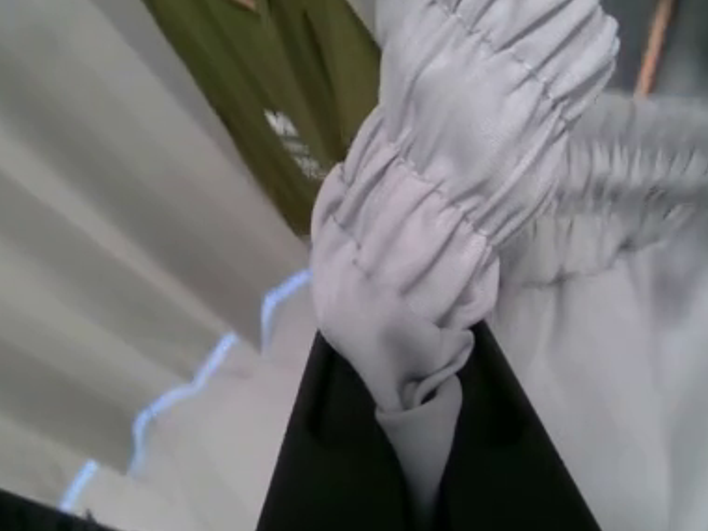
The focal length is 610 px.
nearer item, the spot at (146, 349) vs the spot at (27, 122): spot at (27, 122)
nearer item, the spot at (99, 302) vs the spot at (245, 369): spot at (99, 302)
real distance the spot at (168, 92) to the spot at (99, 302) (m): 0.455
